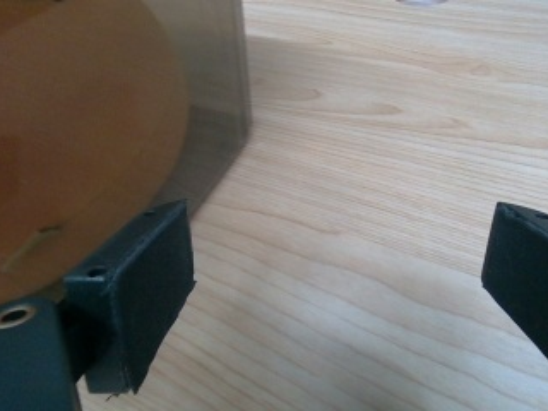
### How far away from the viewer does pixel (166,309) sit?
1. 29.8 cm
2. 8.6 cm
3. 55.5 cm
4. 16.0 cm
2

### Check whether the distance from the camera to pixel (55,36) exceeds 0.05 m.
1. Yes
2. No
1

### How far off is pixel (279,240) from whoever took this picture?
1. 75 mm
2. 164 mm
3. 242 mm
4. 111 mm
2

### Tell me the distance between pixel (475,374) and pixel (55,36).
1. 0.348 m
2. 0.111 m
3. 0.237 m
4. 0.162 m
4

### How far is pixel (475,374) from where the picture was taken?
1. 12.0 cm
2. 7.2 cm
1

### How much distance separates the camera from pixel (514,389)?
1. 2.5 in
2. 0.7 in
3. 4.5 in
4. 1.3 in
3

